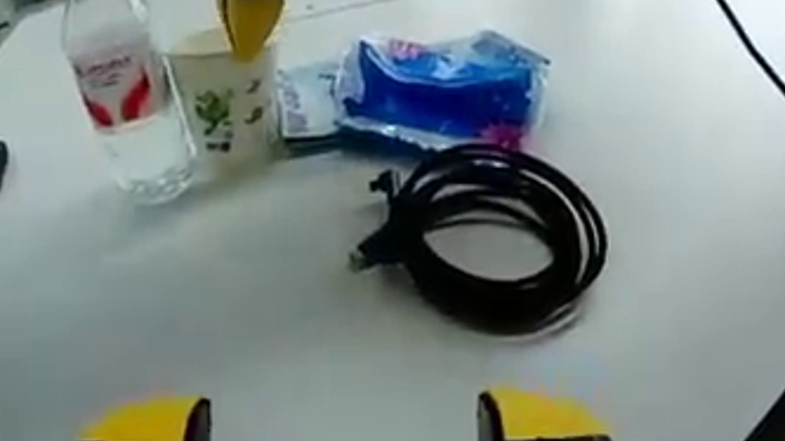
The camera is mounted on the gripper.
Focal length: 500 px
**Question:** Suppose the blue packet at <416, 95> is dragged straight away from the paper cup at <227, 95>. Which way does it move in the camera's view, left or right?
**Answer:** right

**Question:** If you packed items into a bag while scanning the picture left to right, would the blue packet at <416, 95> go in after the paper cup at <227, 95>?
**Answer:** yes

